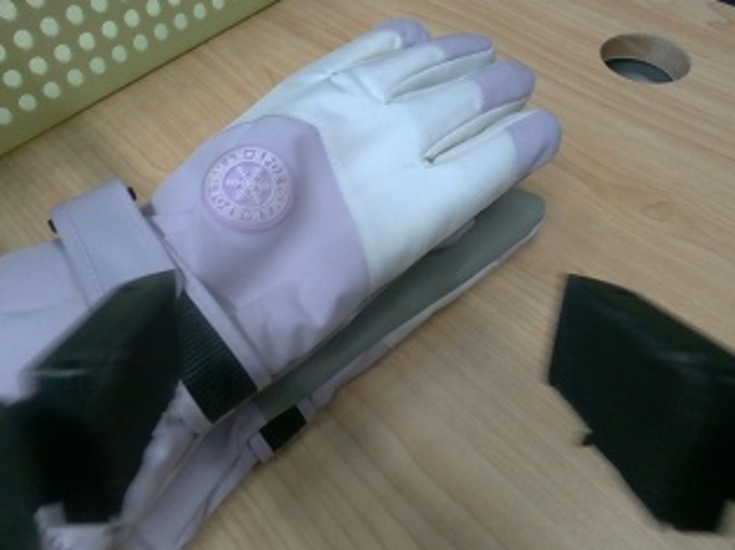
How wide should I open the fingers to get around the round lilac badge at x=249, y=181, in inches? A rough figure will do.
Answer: Approximately 1 in.
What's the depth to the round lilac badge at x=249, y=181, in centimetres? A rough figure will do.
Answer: That's 16 cm.
